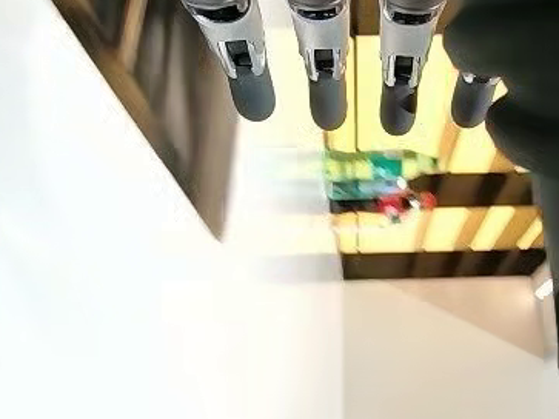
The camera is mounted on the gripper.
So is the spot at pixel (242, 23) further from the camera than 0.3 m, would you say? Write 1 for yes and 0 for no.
0
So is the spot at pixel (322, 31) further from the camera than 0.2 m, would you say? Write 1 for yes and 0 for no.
0
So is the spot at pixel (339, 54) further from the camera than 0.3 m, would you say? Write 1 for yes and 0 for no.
0
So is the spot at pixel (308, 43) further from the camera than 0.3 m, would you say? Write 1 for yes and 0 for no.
0
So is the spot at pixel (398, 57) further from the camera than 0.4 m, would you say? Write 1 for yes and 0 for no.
0
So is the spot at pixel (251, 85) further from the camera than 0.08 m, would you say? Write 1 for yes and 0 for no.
1
